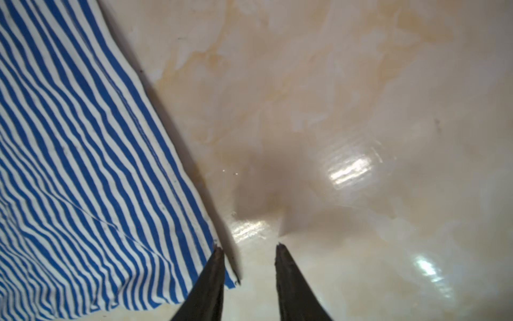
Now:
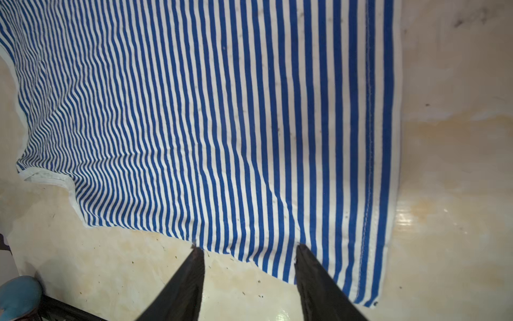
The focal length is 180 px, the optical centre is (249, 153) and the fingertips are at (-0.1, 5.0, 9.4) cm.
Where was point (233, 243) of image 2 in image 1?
[97, 295]
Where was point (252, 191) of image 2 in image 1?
[80, 228]
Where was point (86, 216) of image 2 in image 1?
out of view
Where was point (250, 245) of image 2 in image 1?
[113, 287]
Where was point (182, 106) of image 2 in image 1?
out of view
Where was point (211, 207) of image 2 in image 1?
[61, 266]
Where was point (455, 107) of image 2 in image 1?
[161, 62]
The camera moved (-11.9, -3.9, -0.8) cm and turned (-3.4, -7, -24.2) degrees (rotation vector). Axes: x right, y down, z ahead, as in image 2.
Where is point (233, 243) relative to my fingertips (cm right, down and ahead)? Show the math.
Match in image 1: (97, 295)
Lens distortion: small
Corrected for the turn = (97, 295) rotated by (3.4, 7, 24.2) degrees = (99, 206)
Parallax in x = 99 - 233 = -134 px
Pixels from centre = 99 - 249 = -150 px
Depth = (focal length * move right - pixels from centre * move ahead) / parallax = (180 * (-11.9) - (-150) * (-0.8)) / (-134) = (-2142 - 120) / (-134) = -2262 / (-134) = 16.9 cm
Right of the camera ≈ -1.5 cm
Down from the camera ≈ 8.0 cm
From the fingertips = (right, down, depth) - fingertips = (-1.5, 8.0, 16.9) - (-0.1, 5.0, 9.4) = (-1.4, 3.0, 7.5) cm
Between the fingers? no
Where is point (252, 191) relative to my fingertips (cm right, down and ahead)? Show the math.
Match in image 1: (80, 228)
Lens distortion: small
Corrected for the turn = (80, 228) rotated by (3.4, 7, 24.2) degrees = (107, 147)
Parallax in x = 107 - 252 = -145 px
Pixels from centre = 107 - 249 = -142 px
Depth = (focal length * move right - pixels from centre * move ahead) / parallax = (180 * (-11.9) - (-142) * (-0.8)) / (-145) = (-2142 - 113.6) / (-145) = -2255.6 / (-145) = 15.6 cm
Right of the camera ≈ 0.2 cm
Down from the camera ≈ 3.1 cm
From the fingertips = (right, down, depth) - fingertips = (0.2, 3.1, 15.6) - (-0.1, 5.0, 9.4) = (0.3, -1.9, 6.2) cm
Between the fingers? no
